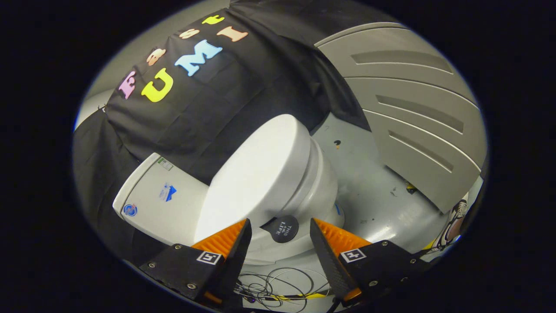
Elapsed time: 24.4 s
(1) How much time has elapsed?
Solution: 24.4 s
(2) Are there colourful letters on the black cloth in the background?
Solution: Yes, colourful letters are attached to the black cloth.
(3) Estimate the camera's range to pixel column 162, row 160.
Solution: about 39.0 cm
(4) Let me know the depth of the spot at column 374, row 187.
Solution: about 45.3 cm
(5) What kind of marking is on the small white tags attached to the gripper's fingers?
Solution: A black-and-white square marker pattern
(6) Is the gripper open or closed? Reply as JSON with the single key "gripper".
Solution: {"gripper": "open"}
